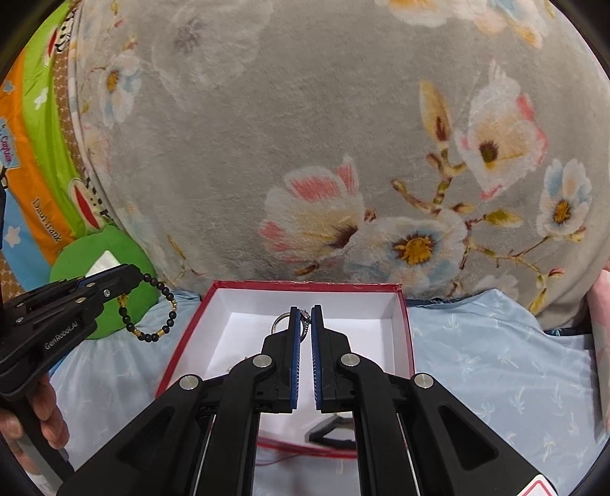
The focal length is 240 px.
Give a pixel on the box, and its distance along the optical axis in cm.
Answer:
(362, 343), 37.0 cm

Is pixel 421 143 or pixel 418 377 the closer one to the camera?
pixel 418 377

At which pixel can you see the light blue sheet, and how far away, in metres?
(495, 362), 0.279 metres

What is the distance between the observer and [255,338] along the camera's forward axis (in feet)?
1.331

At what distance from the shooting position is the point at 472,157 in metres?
0.240

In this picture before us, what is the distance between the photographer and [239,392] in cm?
6.3

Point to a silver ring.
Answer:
(281,322)

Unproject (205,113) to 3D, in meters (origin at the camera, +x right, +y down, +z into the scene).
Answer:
(-0.146, -0.207, 0.273)

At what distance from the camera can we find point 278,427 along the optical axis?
0.271 m

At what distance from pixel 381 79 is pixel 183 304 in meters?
0.600

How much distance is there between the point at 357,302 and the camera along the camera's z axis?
38.2cm

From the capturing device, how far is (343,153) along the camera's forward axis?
0.928ft

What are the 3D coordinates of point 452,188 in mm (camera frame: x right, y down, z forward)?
(203, -94, 275)

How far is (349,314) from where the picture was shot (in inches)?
15.84

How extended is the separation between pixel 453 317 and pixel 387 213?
0.768 ft

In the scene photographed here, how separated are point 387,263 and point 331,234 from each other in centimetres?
11.1

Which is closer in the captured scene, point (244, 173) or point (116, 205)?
point (244, 173)

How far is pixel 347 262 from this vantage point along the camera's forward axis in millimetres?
410

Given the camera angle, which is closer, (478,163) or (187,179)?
(478,163)

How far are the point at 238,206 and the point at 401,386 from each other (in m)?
0.356

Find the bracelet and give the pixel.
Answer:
[170, 315]
